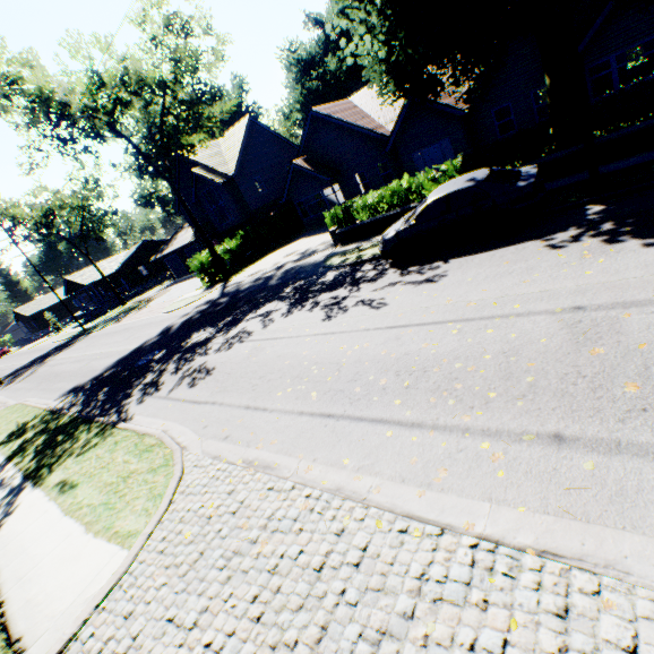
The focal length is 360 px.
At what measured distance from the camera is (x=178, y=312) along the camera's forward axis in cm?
2294

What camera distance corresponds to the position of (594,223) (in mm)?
7773

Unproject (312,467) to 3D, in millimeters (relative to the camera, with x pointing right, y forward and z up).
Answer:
(-187, 5071, -1947)

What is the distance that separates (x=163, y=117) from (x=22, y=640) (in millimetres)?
27448

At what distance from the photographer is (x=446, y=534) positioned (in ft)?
11.3

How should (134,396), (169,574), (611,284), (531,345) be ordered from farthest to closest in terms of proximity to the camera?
(134,396)
(611,284)
(531,345)
(169,574)

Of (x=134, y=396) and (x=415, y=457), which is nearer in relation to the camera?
(x=415, y=457)

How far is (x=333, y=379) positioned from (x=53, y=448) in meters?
8.96

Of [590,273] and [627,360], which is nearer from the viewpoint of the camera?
[627,360]

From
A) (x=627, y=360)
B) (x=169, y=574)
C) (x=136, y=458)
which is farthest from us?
(x=136, y=458)

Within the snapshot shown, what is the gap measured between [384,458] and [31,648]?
4794 mm

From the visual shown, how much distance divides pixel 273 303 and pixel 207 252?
1523cm

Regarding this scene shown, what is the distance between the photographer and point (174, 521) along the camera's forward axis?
545cm

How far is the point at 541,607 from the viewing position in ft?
8.70

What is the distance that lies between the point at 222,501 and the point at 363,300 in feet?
20.6

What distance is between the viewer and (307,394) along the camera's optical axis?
274 inches

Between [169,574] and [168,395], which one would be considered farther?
[168,395]

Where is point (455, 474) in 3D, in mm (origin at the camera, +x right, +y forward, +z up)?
(1416, 3966, -1619)

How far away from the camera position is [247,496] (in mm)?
5200

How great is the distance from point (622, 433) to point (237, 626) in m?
4.21

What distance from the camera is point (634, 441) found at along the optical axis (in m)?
3.38

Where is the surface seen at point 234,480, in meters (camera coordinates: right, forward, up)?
(-1.40, 5.65, -2.34)

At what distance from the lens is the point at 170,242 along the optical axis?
1867 inches
